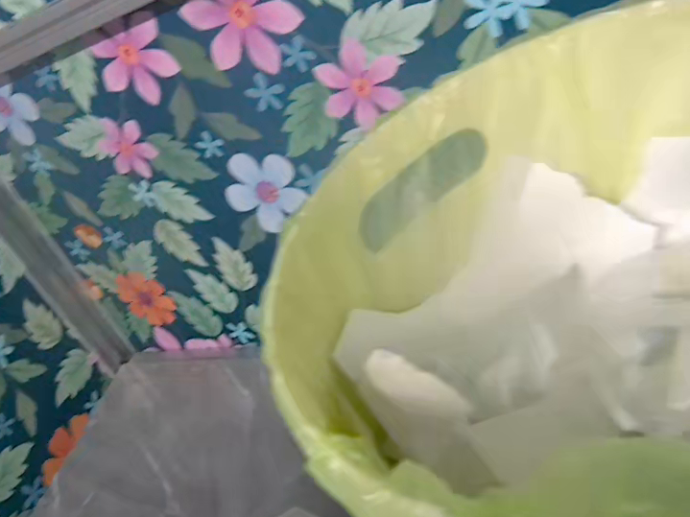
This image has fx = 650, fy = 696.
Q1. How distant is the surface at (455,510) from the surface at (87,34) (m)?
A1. I get 0.544 m.

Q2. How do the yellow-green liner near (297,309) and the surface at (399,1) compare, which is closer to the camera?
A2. Closer: the yellow-green liner near (297,309)

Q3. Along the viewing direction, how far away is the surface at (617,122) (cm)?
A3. It's roughly 35.2 cm from the lens.

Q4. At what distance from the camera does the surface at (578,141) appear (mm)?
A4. Estimated at 363 mm.

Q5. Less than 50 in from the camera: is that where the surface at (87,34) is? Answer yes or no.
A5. yes

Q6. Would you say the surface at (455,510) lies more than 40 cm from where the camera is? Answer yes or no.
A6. no

